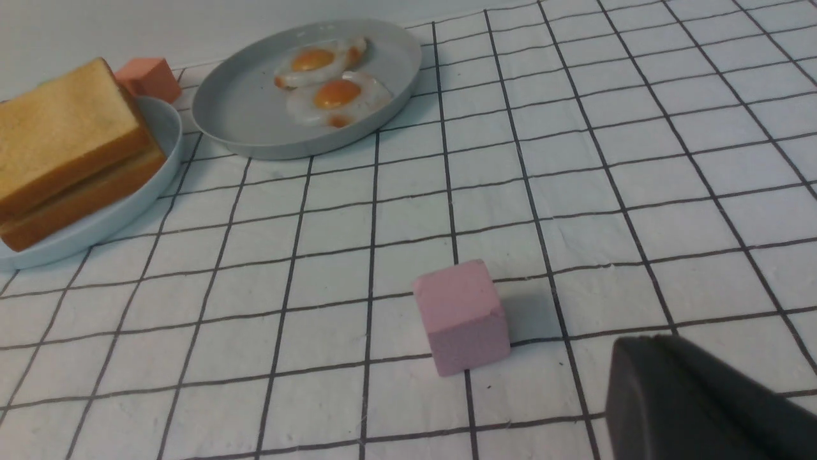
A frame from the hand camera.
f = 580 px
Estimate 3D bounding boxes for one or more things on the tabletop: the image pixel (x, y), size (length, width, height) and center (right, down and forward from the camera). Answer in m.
1. pink block: [463, 318], [0.034, 0.033, 0.036], [0.025, 0.042, 0.263] m

